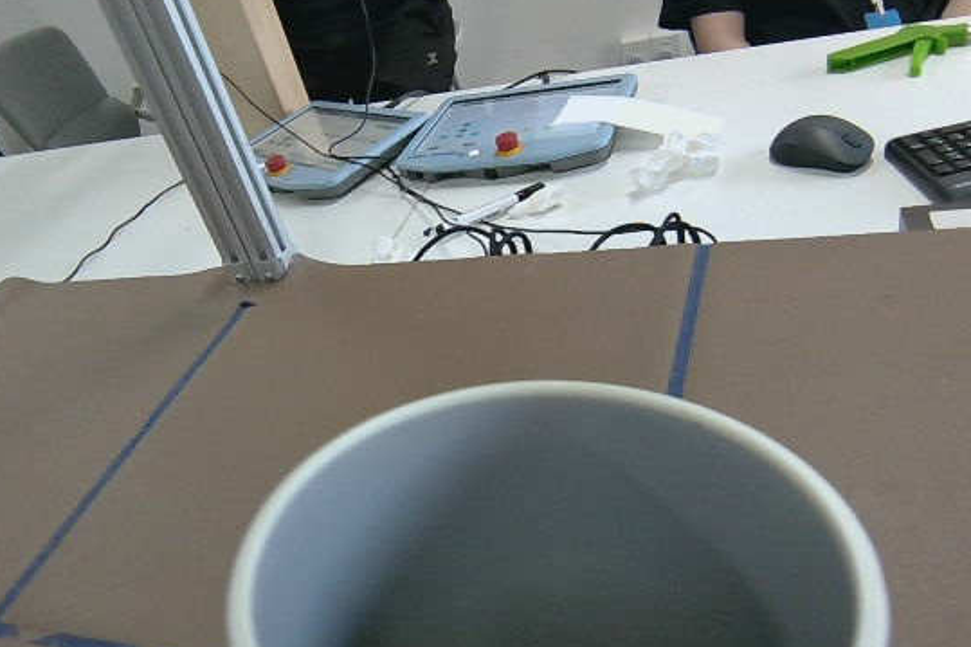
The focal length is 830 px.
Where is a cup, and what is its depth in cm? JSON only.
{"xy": [550, 610], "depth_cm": 18.5}
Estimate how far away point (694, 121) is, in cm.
101.0
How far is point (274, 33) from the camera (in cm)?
138.9
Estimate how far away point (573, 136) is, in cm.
103.7
